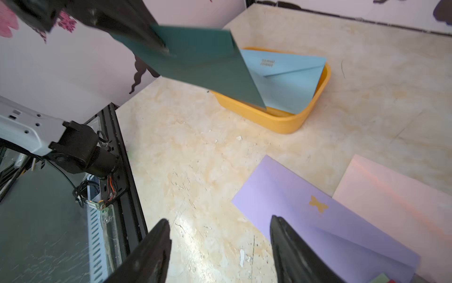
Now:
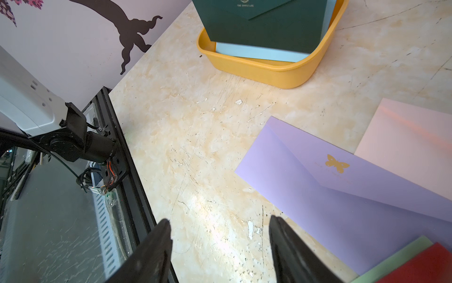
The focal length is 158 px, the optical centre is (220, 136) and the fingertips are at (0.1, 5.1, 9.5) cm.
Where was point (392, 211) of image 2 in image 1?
[359, 251]
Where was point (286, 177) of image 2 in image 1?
[276, 211]
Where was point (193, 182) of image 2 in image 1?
[192, 207]
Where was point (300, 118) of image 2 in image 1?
[290, 160]
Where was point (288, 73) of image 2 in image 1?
[283, 123]
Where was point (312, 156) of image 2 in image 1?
[298, 195]
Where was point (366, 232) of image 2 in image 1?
[339, 267]
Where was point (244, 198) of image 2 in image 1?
[238, 227]
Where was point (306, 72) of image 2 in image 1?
[297, 123]
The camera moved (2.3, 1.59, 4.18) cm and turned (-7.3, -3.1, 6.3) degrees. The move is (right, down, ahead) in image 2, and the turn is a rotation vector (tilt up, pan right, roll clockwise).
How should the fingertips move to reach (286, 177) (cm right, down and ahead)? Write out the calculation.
Same point in image 1: (276, 211)
Lens distortion: small
Without the rotation = (276, 211) rotated by (7.3, 3.1, -6.3) degrees = (290, 182)
Disparity in y = 182 - 177 = 5 px, too small to triangulate
Depth by eye: about 23.1 cm
Right of the camera: about 9.7 cm
Down from the camera: about 5.7 cm
Offset = (right, down, depth) - fingertips = (9.7, 5.7, 23.1) - (0.1, 5.1, 9.5) = (9.6, 0.6, 13.6) cm
Between the fingers? no
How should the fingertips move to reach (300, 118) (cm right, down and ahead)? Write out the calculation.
Same point in image 1: (290, 160)
Lens distortion: small, but non-square pixels can throw off triangulation
Depth by eye: about 25.4 cm
Right of the camera: about 12.9 cm
Down from the camera: about -2.6 cm
Offset = (right, down, depth) - fingertips = (12.9, -2.6, 25.4) - (0.1, 5.1, 9.5) = (12.8, -7.7, 15.9) cm
Between the fingers? no
